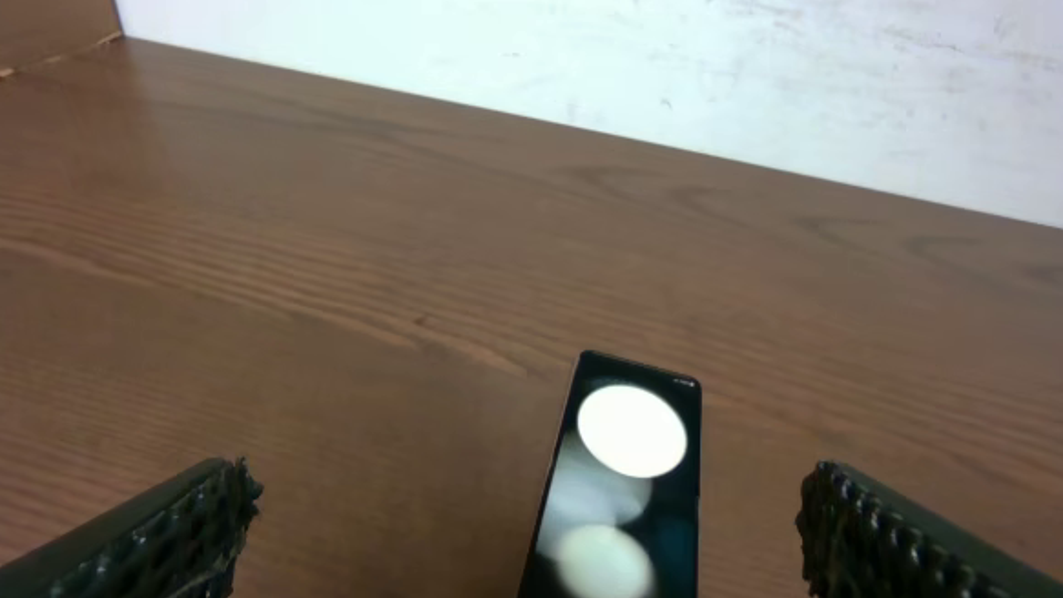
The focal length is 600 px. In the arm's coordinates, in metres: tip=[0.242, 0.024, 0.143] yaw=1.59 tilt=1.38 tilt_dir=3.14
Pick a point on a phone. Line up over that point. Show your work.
Phone: pixel (613, 540)
Spot straight below the gripper: below the picture
Offset right in the picture ≈ 0.056 m
Offset up in the picture ≈ 0.078 m
Picture right, in the arm's axes = (cos(yaw), sin(yaw)) = (cos(1.59), sin(1.59)) = (-0.019, 1.000)
Picture up, in the arm's axes = (-sin(yaw), cos(yaw)) = (-1.000, -0.019)
Move = offset right × picture right + offset up × picture up = 0.056 × (-0.019, 1.000) + 0.078 × (-1.000, -0.019) = (-0.079, 0.055) m
Target = tip + move = (0.242, 0.024) + (-0.079, 0.055) = (0.163, 0.079) m
Length of the move = √((-0.079)² + 0.055²) = 0.096 m
Lined up before the move (within 0.02 m)? 0.096 ≥ 0.02, so no
